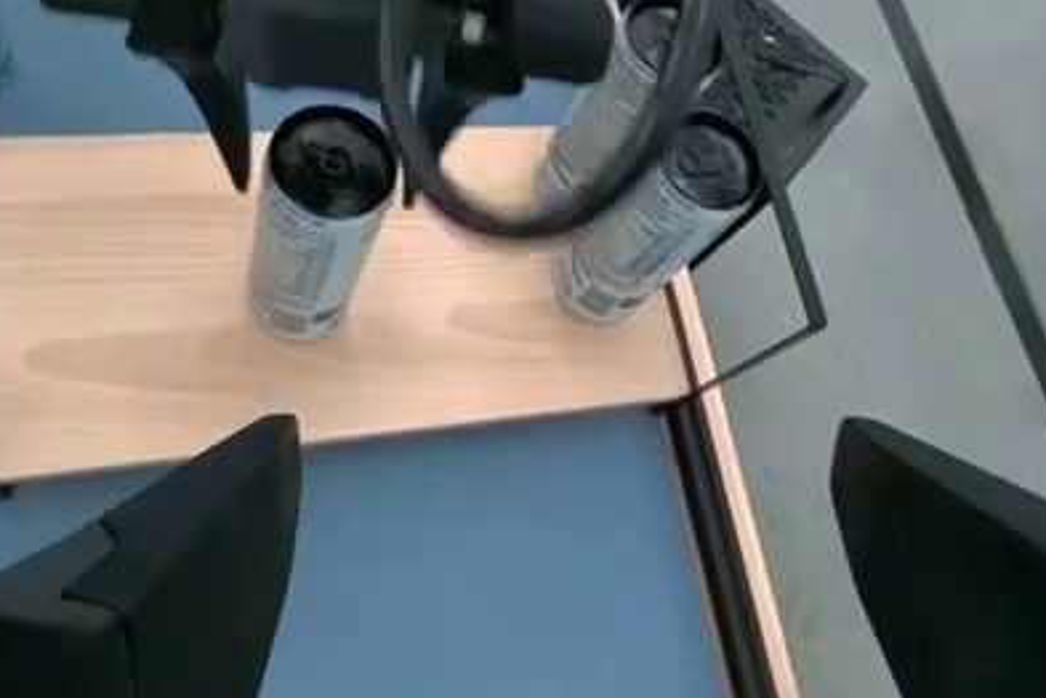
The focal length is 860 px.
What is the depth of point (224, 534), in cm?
7.8
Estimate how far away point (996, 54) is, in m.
2.11
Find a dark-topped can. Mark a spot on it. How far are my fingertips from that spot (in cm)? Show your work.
Where the fingertips would meet: pixel (578, 457), depth ~ 10.9 cm
Dark-topped can: pixel (315, 227), depth ~ 37.0 cm
Forward = object depth - fingertip depth = 37.0 - 10.9 = 26.1 cm
Right of the fingertips ~ -8.8 cm
Down from the fingertips ~ -5.4 cm
Straight-line distance = sqrt(forward**2 + right**2 + down**2) = sqrt(26.1**2 + (-8.8)**2 + (-5.4)**2) = 28.1 cm
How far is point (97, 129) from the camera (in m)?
0.55
